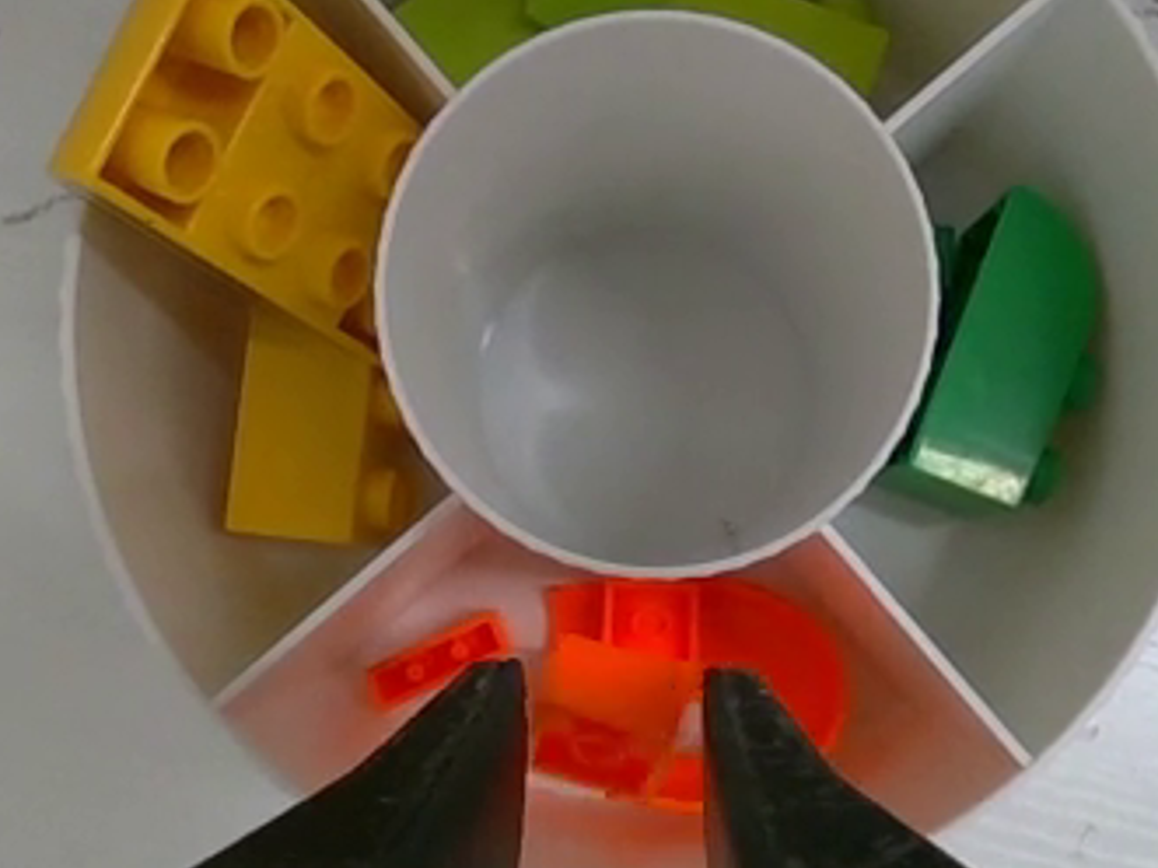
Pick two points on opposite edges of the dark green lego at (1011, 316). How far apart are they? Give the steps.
Physical span ≈ 4.9 cm
Opposite edges: (968, 508), (1039, 194)
Span in pixels = √((1039 − 968)² + (508 − 194)²) = 322 px
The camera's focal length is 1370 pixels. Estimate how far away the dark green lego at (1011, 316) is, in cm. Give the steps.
Distance from the camera = focal length × physical span ÷ span in pixels = 1370 × 4.9 ÷ 322 = 20.8 cm
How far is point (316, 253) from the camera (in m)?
0.177
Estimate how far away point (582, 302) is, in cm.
24.6
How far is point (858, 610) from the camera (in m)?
0.190
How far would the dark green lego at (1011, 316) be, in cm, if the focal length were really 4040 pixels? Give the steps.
Distance from the camera = focal length × physical span ÷ span in pixels = 4040 × 4.9 ÷ 322 = 61.5 cm
